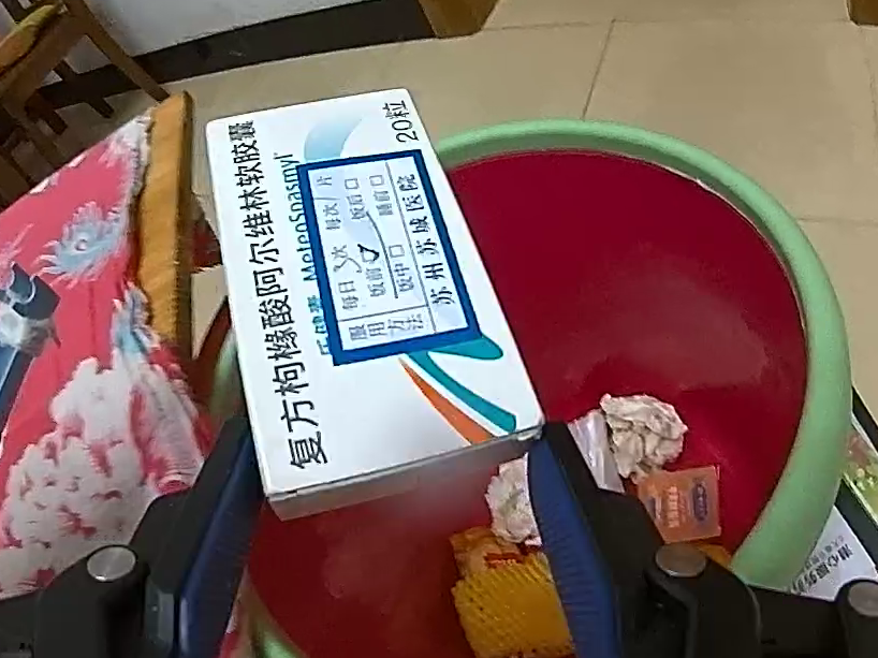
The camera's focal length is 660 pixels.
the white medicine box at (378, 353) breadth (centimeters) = 4.8
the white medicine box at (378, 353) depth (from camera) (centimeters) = 11.5
